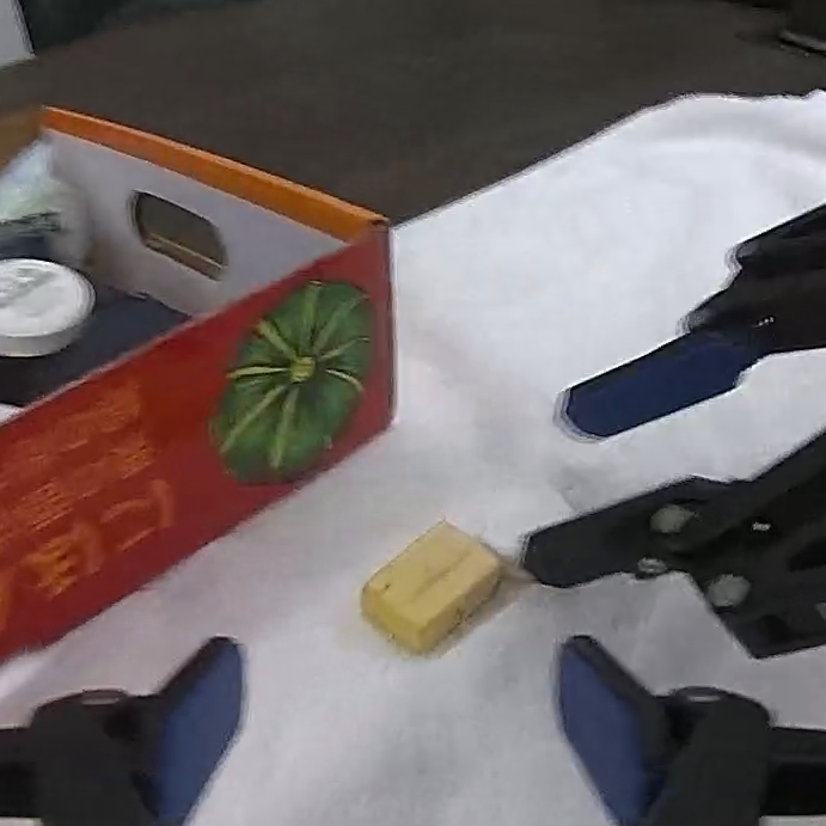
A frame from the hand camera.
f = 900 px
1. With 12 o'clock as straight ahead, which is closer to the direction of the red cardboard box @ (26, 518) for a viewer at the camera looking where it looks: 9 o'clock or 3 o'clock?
9 o'clock
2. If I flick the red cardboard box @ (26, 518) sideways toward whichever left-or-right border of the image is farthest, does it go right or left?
right
